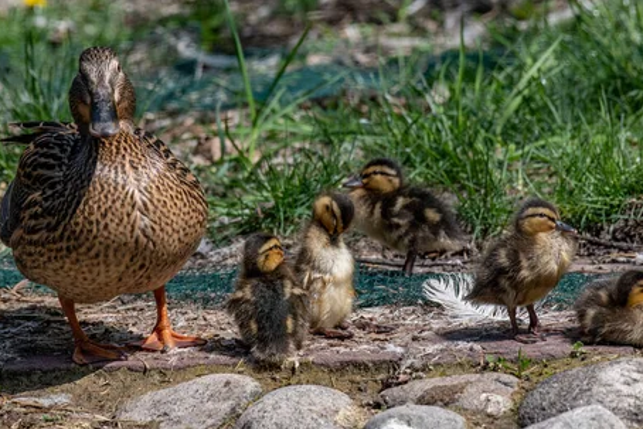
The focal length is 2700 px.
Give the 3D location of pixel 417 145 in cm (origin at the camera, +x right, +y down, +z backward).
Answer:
(48, -35, -1358)

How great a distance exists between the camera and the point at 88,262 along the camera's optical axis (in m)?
9.51

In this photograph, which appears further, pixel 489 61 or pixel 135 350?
pixel 489 61

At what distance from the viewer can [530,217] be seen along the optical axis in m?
9.96

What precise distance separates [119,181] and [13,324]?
5.15ft

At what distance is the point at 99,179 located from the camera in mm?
9508

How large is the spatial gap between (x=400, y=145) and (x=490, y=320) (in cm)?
350

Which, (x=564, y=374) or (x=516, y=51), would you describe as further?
(x=516, y=51)

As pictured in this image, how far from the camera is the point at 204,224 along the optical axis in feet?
33.3

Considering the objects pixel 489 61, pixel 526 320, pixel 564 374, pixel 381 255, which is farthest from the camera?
pixel 489 61

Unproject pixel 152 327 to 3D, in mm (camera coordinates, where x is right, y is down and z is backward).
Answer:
(-685, 459, -10928)

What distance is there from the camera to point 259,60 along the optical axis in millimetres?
18551

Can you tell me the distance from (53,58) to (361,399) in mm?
7767

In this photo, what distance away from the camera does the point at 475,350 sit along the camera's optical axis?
940 centimetres

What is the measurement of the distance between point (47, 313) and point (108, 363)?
1424mm

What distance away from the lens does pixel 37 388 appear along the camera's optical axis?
32.1 ft

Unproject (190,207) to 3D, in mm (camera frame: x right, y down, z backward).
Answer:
(-481, -26, -9910)

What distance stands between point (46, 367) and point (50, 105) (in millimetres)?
5128

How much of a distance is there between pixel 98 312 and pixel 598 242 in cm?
226

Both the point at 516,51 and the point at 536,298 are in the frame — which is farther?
the point at 516,51

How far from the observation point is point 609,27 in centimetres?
1544

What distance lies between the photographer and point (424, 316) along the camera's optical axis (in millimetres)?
10430

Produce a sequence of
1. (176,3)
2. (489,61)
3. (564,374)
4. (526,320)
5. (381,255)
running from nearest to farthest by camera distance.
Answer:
(564,374)
(526,320)
(381,255)
(489,61)
(176,3)
